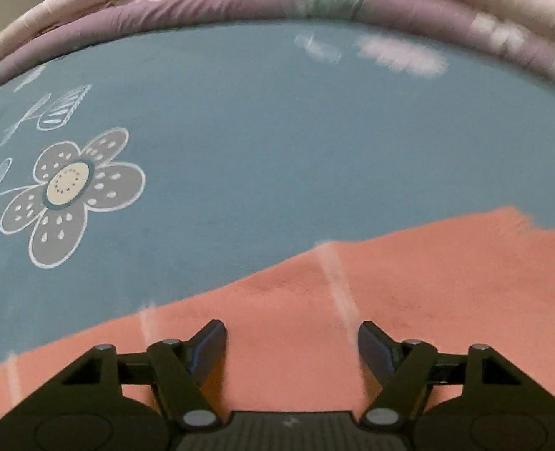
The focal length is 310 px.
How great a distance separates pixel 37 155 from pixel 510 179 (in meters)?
0.500

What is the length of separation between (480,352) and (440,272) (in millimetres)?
110

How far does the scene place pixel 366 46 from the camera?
42.1 cm

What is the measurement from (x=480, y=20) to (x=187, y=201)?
0.643m

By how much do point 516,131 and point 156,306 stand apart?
1.442 feet

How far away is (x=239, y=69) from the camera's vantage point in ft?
1.150

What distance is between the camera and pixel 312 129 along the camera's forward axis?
0.269m

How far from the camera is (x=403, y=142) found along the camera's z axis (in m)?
0.264

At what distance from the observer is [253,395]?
0.431 ft

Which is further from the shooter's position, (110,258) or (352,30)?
(352,30)

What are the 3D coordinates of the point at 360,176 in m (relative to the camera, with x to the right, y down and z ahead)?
(0.064, -0.038, 0.233)

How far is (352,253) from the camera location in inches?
7.22

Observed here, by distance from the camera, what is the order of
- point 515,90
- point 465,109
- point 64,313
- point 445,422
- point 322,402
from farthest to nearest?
1. point 515,90
2. point 465,109
3. point 64,313
4. point 322,402
5. point 445,422

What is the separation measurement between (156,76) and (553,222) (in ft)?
1.586

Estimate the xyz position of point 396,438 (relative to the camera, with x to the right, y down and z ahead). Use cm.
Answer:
(2.4, 4.2, 4.8)

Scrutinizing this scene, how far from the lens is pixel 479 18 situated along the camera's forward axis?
418mm

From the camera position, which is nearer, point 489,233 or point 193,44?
point 489,233

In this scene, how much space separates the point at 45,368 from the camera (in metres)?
0.134

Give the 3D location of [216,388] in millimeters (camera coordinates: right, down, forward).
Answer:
(-30, 76, 131)

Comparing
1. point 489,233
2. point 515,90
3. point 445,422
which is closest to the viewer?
point 445,422

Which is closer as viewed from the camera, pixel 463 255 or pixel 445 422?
pixel 445 422

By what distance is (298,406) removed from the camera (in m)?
0.129

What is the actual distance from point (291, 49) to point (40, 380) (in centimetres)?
46.4
